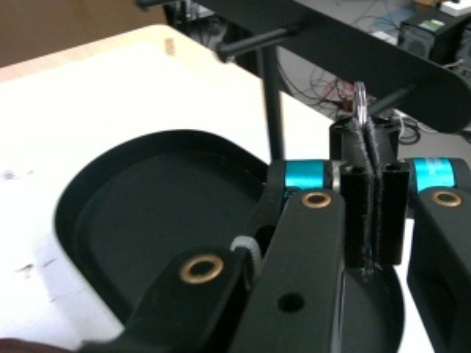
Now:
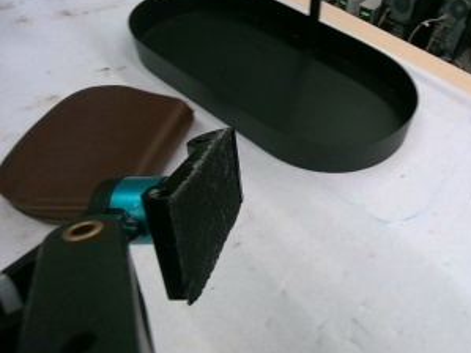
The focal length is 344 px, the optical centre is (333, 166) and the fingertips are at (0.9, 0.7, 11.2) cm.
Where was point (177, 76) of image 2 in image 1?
[102, 286]
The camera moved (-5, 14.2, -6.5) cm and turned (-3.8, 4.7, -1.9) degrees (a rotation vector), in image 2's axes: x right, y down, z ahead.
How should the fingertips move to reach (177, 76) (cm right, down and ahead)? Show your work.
Same point in image 1: (102, 286)
Lens distortion: small
Corrected for the turn = (102, 286) rotated by (3.8, -4.7, 1.9) degrees = (60, 259)
Parallax in y = 259 − 76 = 183 px
Pixels from centre = 259 − 166 = 93 px
Depth = (focal length × move down − pixels from centre × move ahead) / parallax = (344 × 14.2 − 93 × (-6.5)) / 183 = (4884.8 − (-604.5)) / 183 = 5489.3 / 183 = 30.0 cm
Right of the camera ≈ -13.7 cm
Down from the camera ≈ -7.9 cm
Offset = (right, down, depth) − fingertips = (-13.7, -7.9, 30.0) − (0.9, 0.7, 11.2) = (-14.6, -8.6, 18.8) cm
Between the fingers? no
